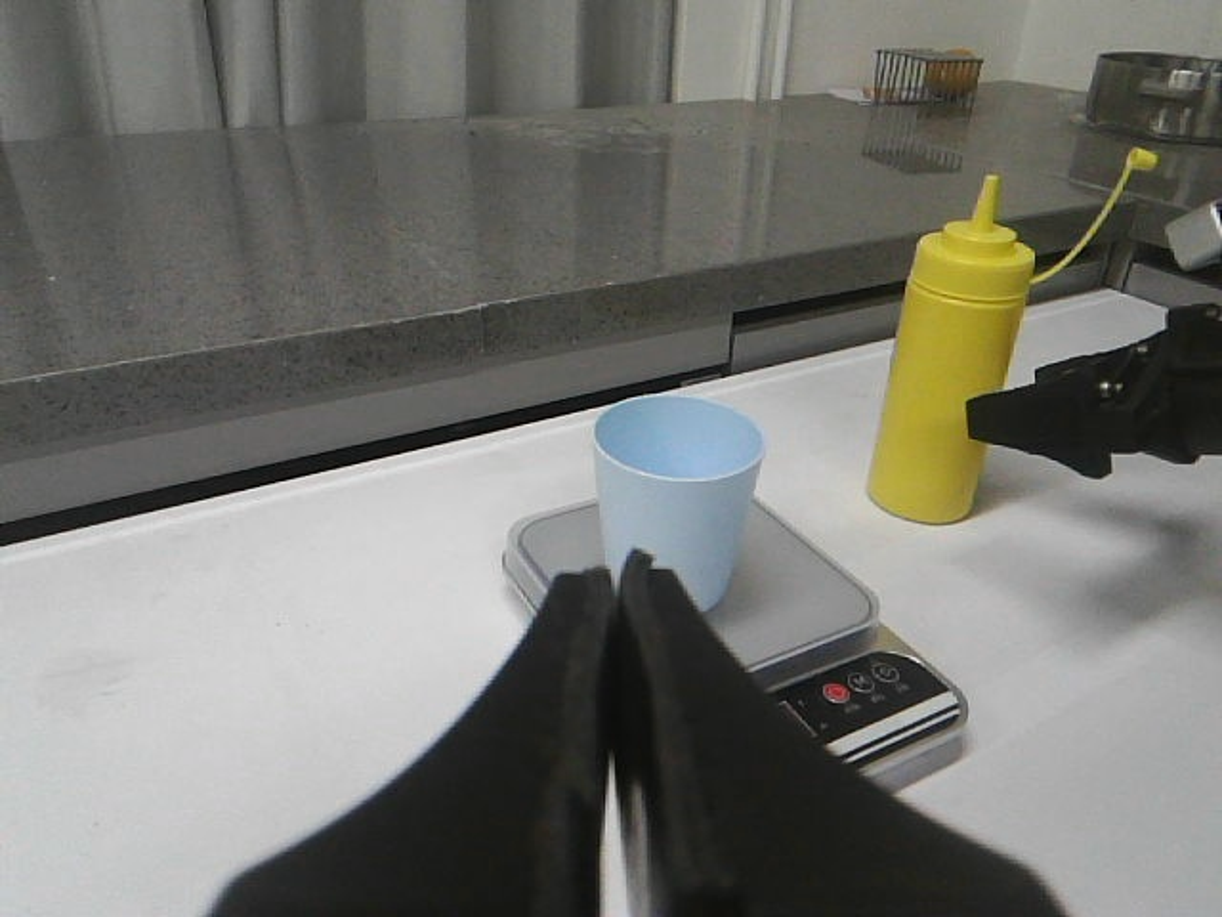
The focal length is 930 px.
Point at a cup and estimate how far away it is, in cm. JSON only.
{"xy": [676, 457], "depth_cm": 44.9}
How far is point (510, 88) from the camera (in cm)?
128.7
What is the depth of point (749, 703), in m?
0.085
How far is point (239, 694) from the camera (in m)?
0.426
